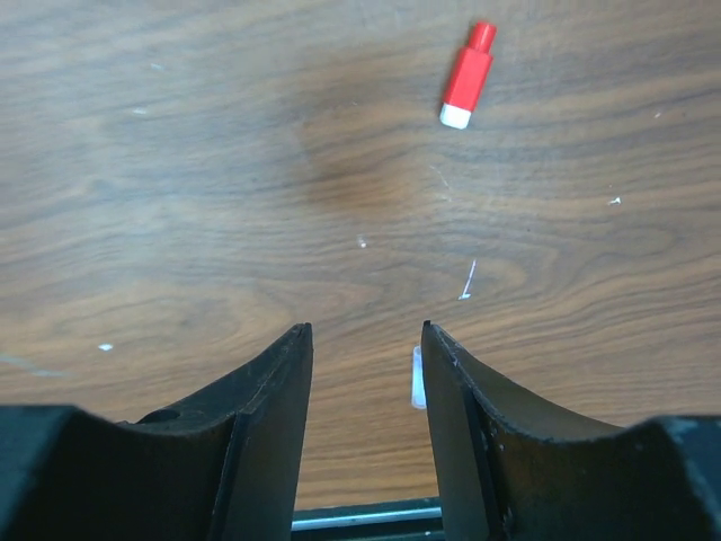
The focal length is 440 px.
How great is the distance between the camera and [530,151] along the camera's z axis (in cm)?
20.9

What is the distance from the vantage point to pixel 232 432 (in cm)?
6.4

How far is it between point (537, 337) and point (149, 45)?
0.803 feet

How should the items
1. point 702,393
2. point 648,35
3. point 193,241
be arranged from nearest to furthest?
point 648,35 → point 193,241 → point 702,393

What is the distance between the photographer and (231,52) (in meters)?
0.19

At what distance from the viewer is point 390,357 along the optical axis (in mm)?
262

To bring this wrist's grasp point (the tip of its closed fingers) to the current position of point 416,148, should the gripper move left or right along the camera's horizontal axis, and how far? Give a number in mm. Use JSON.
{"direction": "right", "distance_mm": 23}

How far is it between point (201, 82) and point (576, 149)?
174mm

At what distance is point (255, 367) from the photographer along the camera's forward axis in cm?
10.1

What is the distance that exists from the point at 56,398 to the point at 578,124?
334 millimetres

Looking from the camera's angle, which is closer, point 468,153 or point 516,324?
point 468,153

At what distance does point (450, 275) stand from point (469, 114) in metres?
0.08

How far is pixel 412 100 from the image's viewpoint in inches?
7.79

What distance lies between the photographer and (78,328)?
250 mm

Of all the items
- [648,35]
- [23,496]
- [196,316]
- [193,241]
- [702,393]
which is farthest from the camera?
[702,393]

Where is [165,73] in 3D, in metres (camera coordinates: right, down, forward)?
(-0.089, -0.089, 0.191)

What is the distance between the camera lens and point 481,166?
0.21 meters

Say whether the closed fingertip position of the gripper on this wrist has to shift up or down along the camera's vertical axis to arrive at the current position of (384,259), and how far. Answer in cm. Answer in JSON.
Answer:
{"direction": "up", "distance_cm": 2.7}

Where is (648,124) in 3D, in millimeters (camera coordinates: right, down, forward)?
(130, -71, 204)

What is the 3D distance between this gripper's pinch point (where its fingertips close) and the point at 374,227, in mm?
87

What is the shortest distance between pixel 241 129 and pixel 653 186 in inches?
7.93

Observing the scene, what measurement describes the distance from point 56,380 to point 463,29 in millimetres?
296

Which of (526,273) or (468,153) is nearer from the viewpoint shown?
(468,153)

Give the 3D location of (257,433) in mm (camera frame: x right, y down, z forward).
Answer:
(-19, 27, 76)

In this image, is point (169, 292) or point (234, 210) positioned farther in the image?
point (169, 292)

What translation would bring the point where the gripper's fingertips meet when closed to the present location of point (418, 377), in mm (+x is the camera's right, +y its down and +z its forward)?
(31, 42, 120)

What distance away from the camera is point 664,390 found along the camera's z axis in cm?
27.8
